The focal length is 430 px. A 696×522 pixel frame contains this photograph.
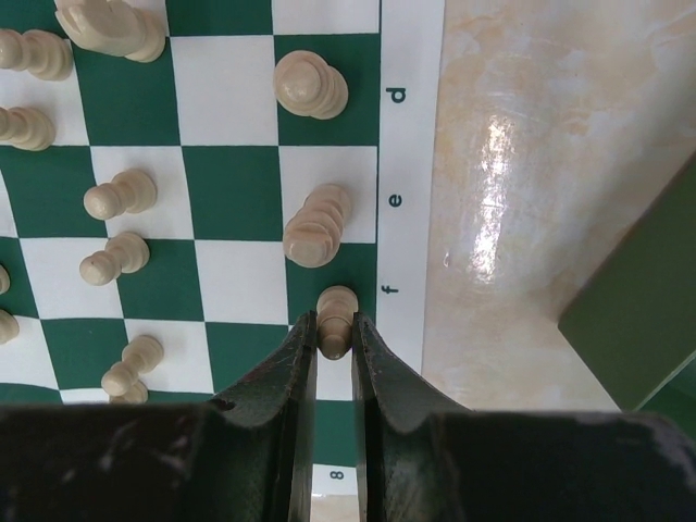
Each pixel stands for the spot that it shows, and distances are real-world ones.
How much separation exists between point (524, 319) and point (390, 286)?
5.7 cm

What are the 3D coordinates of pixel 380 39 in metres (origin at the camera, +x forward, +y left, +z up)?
(0.144, -0.011, 0.076)

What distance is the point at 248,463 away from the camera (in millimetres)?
46

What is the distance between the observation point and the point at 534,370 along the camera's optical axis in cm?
18.3

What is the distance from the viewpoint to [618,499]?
0.030m

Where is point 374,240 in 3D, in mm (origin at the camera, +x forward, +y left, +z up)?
(168, -10, 9)

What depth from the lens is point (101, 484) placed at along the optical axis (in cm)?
3.0

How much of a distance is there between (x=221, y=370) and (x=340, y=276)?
7.2 cm

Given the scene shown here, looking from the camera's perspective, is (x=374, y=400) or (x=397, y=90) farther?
(x=397, y=90)

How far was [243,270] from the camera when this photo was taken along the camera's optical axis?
0.176 metres

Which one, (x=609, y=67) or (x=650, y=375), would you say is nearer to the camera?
(x=650, y=375)

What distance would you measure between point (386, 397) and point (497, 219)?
0.349ft

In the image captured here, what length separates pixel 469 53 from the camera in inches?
5.70

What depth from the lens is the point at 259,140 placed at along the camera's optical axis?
0.517 ft

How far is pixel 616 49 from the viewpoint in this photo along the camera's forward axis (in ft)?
0.464

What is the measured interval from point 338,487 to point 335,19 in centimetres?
20.6

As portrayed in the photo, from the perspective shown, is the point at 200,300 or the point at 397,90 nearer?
the point at 397,90

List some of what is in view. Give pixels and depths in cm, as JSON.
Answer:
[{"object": "board", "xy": [407, 163], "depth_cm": 15.7}, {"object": "taller cream neighbour", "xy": [315, 227], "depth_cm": 11.9}]
